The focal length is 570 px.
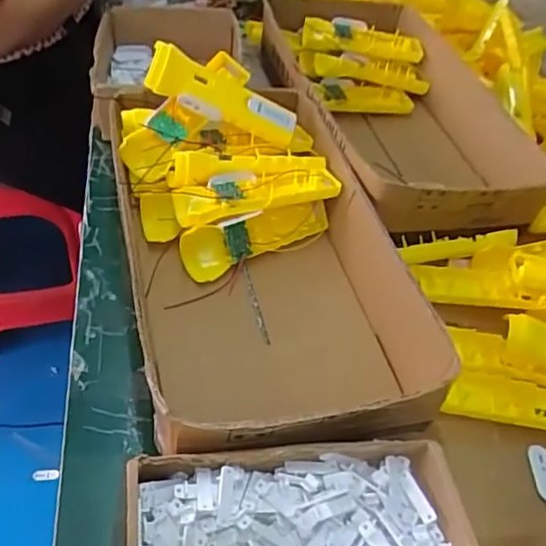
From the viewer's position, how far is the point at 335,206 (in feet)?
1.97

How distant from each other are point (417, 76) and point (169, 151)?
41.4 centimetres

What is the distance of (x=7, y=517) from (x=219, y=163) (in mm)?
931

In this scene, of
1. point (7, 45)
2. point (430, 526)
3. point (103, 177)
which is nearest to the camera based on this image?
point (430, 526)

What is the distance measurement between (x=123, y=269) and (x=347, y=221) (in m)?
0.23

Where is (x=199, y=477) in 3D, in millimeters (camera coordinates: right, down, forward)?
(-49, 135, 367)

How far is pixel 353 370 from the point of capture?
525 millimetres

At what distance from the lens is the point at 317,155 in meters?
0.64

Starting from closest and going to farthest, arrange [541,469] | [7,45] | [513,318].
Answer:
1. [541,469]
2. [513,318]
3. [7,45]

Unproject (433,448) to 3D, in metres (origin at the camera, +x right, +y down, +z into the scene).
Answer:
(0.107, 0.118, 0.386)

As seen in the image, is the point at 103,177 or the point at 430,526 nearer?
the point at 430,526

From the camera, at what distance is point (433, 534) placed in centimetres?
36.7

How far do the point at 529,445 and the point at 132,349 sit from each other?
34.7 centimetres

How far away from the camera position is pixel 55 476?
110.3 centimetres

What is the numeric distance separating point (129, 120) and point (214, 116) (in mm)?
91

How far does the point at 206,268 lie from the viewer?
21.66 inches

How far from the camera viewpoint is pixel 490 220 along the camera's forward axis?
0.62 metres

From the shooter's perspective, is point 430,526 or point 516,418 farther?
point 516,418

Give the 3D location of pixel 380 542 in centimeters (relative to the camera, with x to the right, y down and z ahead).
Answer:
(6.9, 17.4, 36.1)

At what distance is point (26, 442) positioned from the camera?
1098mm

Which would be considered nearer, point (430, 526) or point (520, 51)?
point (430, 526)

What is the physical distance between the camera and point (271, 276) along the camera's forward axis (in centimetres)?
57.4

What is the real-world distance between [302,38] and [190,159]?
0.34 meters
